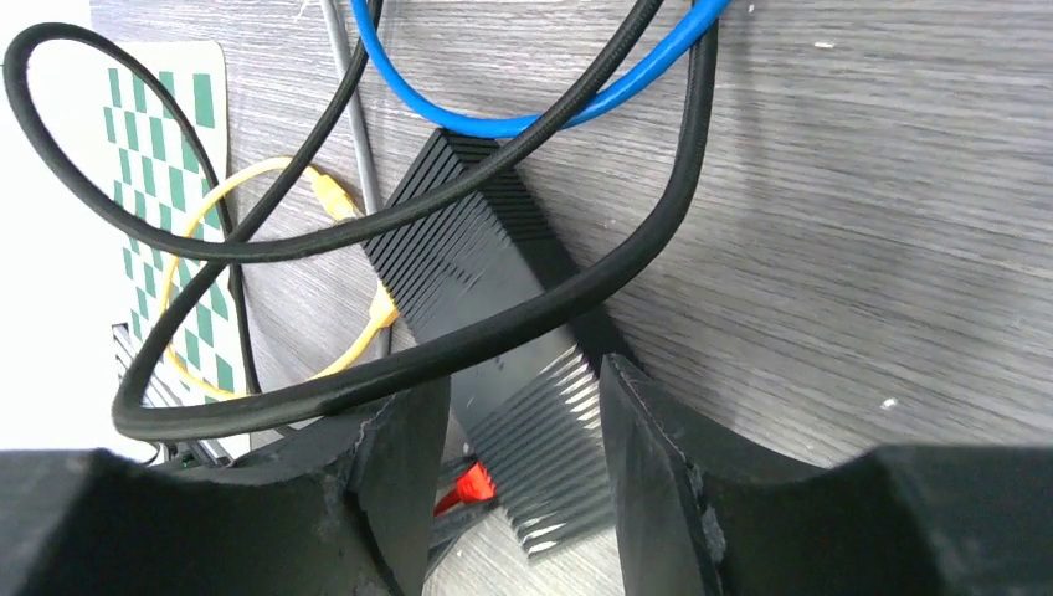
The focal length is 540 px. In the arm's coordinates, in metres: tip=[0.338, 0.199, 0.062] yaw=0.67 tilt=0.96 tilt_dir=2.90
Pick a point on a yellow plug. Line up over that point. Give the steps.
Yellow plug: pixel (334, 198)
Spot straight below the gripper: (558, 348)
Offset right in the picture ≈ -0.164 m
Offset up in the picture ≈ 0.046 m
Picture right, in the arm's axes = (cos(yaw), sin(yaw)) = (cos(0.67), sin(0.67)) = (0.784, 0.621)
Picture up, in the arm's axes = (-sin(yaw), cos(yaw)) = (-0.621, 0.784)
Move = offset right × picture right + offset up × picture up = -0.164 × (0.784, 0.621) + 0.046 × (-0.621, 0.784) = (-0.157, -0.066) m
New position = tip + move = (0.338, 0.199) + (-0.157, -0.066) = (0.181, 0.133) m
Length of the move = √((-0.157)² + (-0.066)²) = 0.170 m
Already lined up (within 0.02 m)? 0.170 ≥ 0.02, so no
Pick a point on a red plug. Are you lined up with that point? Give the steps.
Red plug: pixel (473, 487)
Spot straight below the gripper: (558, 348)
Offset right in the picture ≈ -0.046 m
Offset up in the picture ≈ -0.066 m
Picture right, in the arm's axes = (cos(yaw), sin(yaw)) = (cos(0.67), sin(0.67)) = (0.784, 0.621)
Picture up, in the arm's axes = (-sin(yaw), cos(yaw)) = (-0.621, 0.784)
Move = offset right × picture right + offset up × picture up = -0.046 × (0.784, 0.621) + (-0.066) × (-0.621, 0.784) = (0.005, -0.080) m
New position = tip + move = (0.338, 0.199) + (0.005, -0.080) = (0.343, 0.119) m
Length of the move = √(0.005² + (-0.080)²) = 0.080 m
Lined up (within 0.02 m)? 0.080 ≥ 0.02, so no
